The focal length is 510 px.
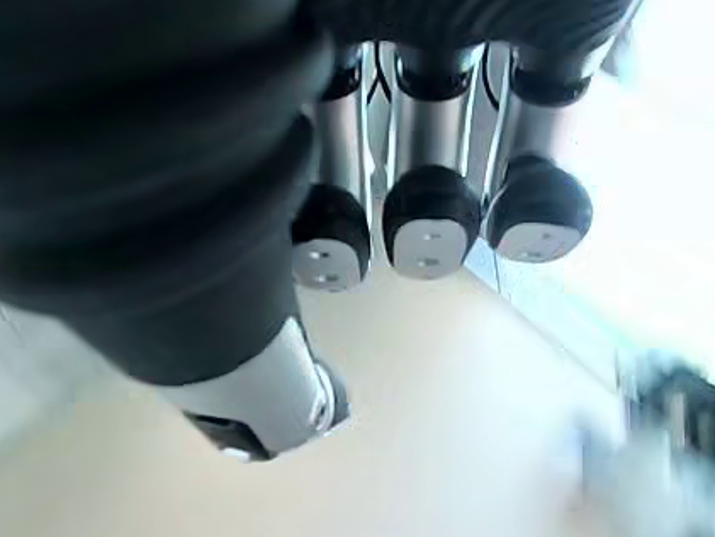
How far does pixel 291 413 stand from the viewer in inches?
4.88

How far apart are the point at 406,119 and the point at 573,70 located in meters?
0.046

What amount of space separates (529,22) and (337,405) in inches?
4.81

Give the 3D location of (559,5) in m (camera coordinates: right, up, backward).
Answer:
(0.030, 0.038, -0.079)

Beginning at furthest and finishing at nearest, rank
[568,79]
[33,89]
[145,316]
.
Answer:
[568,79] > [145,316] > [33,89]

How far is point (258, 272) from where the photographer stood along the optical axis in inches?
3.03

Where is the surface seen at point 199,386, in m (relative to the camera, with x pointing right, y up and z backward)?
(-0.030, -0.023, -0.098)

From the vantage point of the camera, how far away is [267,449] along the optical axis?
0.127 metres

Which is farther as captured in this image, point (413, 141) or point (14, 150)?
point (413, 141)

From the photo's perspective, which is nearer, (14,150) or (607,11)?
(14,150)

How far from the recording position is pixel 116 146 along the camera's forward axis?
0.055m

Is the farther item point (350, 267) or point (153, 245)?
point (350, 267)

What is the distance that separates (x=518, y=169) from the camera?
0.422 ft

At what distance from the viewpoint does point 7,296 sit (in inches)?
2.54

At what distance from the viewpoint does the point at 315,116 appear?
0.134m

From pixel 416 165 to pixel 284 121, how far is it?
8.2 cm

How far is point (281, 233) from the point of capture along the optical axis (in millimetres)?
76

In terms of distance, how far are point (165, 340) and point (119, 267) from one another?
0.020m

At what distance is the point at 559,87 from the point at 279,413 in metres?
0.094

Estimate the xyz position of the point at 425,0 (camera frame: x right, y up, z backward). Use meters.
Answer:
(0.010, 0.037, -0.078)

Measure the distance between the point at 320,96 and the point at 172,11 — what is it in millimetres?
84

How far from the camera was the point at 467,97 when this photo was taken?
13.5 centimetres

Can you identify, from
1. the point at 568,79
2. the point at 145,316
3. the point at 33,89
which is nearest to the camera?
the point at 33,89
